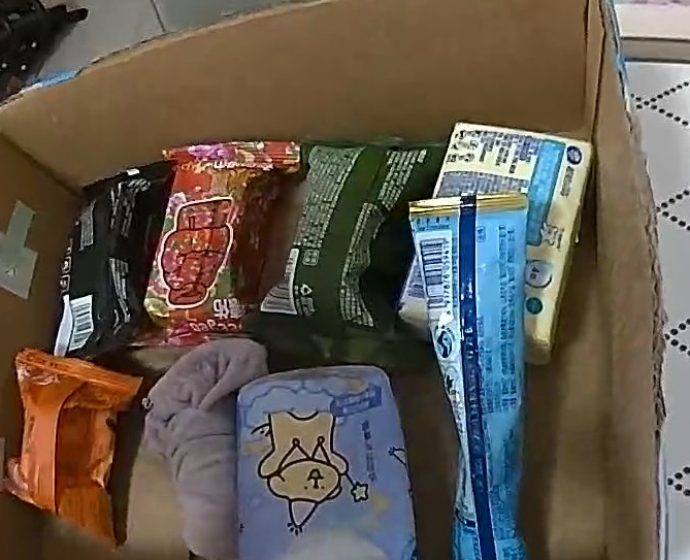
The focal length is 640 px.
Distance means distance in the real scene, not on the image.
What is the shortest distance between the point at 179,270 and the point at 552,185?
182 millimetres

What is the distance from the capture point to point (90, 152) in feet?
1.146

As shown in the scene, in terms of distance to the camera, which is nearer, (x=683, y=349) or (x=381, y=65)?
(x=683, y=349)

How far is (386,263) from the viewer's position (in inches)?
10.41

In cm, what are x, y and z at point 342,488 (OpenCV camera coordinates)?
(-0.2, 7.9, 23.6)

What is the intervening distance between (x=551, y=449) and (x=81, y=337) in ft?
0.825

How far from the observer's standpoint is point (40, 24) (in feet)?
5.280

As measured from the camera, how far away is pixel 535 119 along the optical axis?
0.296m

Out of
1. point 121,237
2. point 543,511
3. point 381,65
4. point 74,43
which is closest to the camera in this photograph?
point 543,511

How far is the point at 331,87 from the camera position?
294mm

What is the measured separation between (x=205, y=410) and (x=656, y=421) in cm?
18.7

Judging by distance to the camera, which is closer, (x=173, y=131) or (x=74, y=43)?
(x=173, y=131)

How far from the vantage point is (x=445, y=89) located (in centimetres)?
28.8

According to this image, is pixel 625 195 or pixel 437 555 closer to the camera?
pixel 625 195

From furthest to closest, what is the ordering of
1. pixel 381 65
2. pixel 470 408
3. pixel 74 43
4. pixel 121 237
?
1. pixel 74 43
2. pixel 121 237
3. pixel 381 65
4. pixel 470 408

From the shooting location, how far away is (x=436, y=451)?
0.858ft

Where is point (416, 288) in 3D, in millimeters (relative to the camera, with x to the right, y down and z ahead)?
(28, 3, 247)

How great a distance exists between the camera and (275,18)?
258 mm

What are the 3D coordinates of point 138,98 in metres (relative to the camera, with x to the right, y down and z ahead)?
(-0.109, -0.095, 0.308)

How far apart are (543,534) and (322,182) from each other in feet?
0.585

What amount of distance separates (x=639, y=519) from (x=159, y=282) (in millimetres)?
250

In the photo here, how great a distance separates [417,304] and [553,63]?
124mm

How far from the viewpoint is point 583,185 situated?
24.4 centimetres
